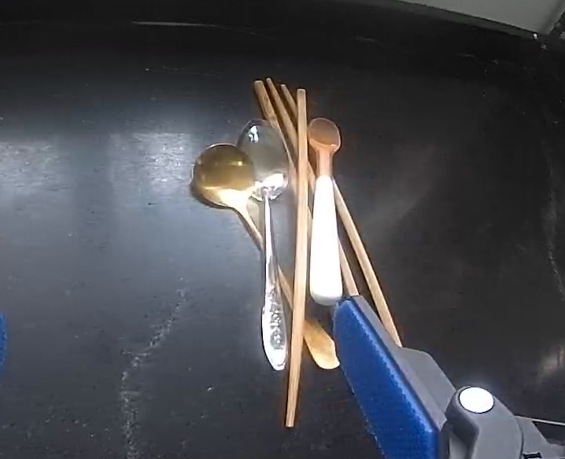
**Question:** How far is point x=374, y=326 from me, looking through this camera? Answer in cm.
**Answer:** around 10.9 centimeters

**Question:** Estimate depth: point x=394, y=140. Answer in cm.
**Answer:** around 39.4 centimeters

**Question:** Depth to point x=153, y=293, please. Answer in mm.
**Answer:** around 267 millimeters

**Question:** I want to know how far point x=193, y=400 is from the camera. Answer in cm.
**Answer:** around 24.5 centimeters

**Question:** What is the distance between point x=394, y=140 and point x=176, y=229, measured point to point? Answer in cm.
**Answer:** around 20.3 centimeters

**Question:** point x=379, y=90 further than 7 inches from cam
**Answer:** yep

